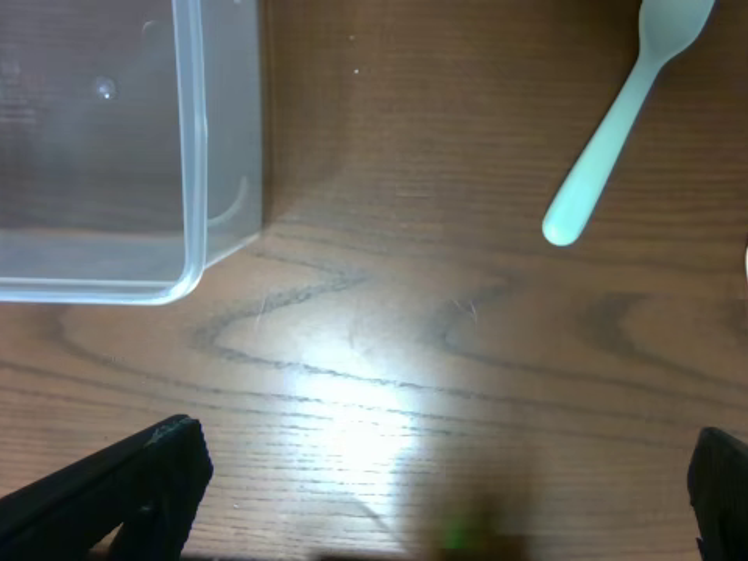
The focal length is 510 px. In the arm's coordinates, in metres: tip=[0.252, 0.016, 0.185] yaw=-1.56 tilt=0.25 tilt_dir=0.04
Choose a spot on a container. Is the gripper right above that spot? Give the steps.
Container: at (105, 94)
Spot straight below the gripper: (446, 277)
Gap right in the picture ≈ -0.186 m
Gap up in the picture ≈ 0.100 m
Picture right, in the arm's axes = (cos(yaw), sin(yaw)) = (cos(-1.56), sin(-1.56)) = (0.011, -1.000)
Picture up, in the arm's axes = (-sin(yaw), cos(yaw)) = (1.000, 0.011)
Move = gap right × picture right + gap up × picture up = -0.186 × (0.011, -1.000) + 0.100 × (1.000, 0.011) = (0.098, 0.187) m
Target = tip + move = (0.252, 0.016) + (0.098, 0.187) = (0.350, 0.203) m
Length of the move = √(0.098² + 0.187²) = 0.211 m
Lined up (within 0.02 m)? 0.211 ≥ 0.02, so no
